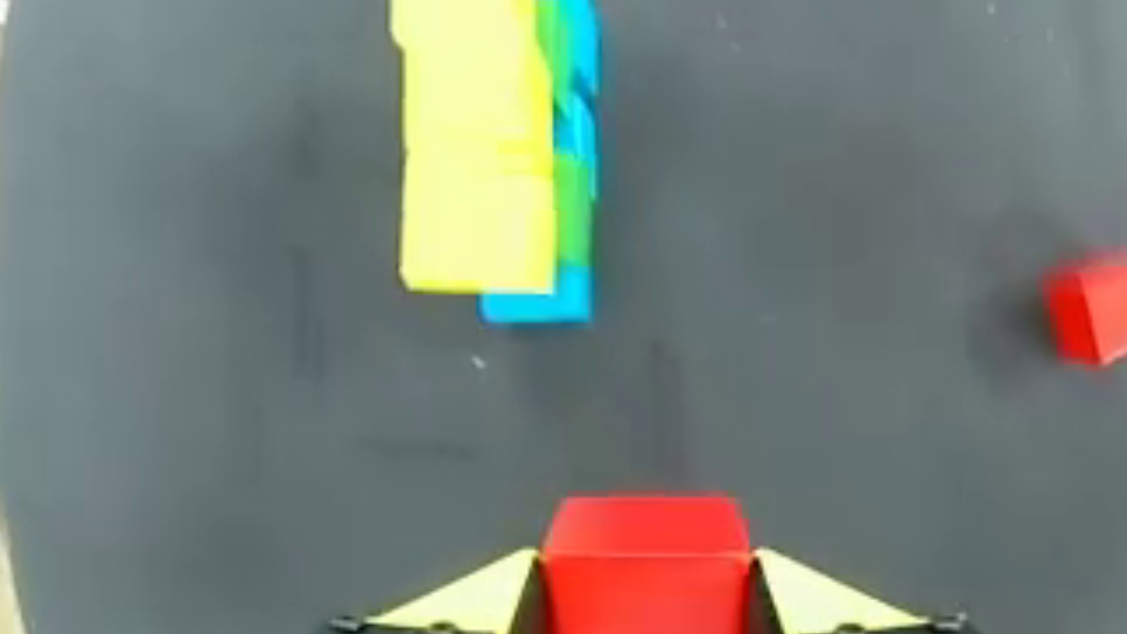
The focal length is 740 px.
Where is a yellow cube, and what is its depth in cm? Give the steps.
Pixel: (474, 215)
Opposite edges: (404, 225), (551, 225)
Span in pixels = 551 − 404 = 147 px
Actual span ≈ 3.5 cm
Distance from the camera = focal length × actual span / span in pixels = 740 × 3.5 / 147 = 17.6 cm
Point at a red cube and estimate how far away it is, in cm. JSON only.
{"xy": [1104, 302], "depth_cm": 21.5}
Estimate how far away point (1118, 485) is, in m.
0.239
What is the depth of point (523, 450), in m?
0.252
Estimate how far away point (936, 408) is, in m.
0.245
